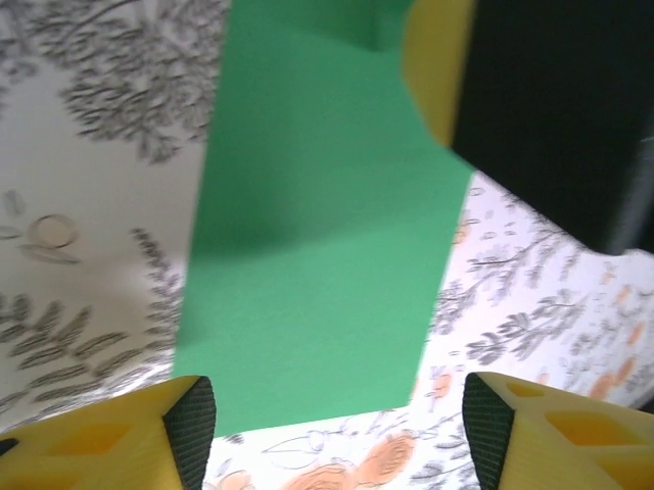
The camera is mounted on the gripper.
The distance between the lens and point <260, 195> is 105 millimetres.
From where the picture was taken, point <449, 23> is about 73 millimetres away.
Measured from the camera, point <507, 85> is 69 millimetres away.
